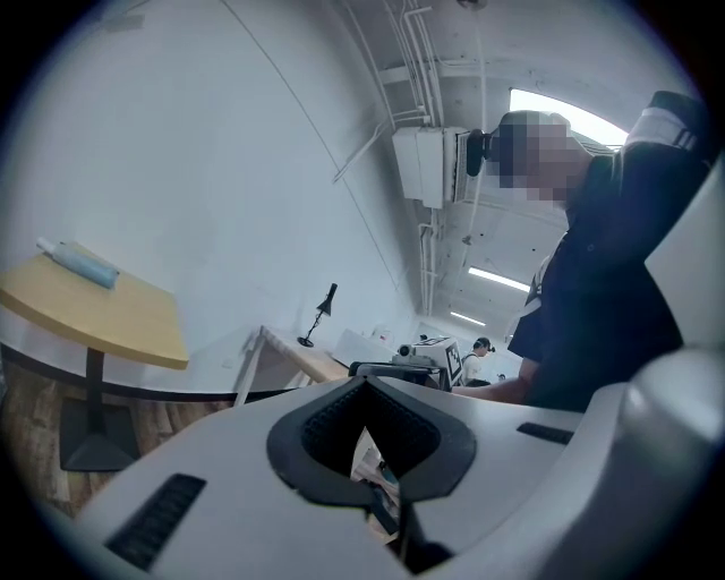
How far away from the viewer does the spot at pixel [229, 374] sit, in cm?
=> 102.7
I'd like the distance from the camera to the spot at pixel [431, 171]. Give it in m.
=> 1.656
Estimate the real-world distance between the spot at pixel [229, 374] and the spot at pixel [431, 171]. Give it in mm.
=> 2763
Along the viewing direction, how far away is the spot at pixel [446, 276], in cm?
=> 526.6
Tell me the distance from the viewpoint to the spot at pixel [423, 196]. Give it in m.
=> 2.049
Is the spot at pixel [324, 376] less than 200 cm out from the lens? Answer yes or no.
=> yes
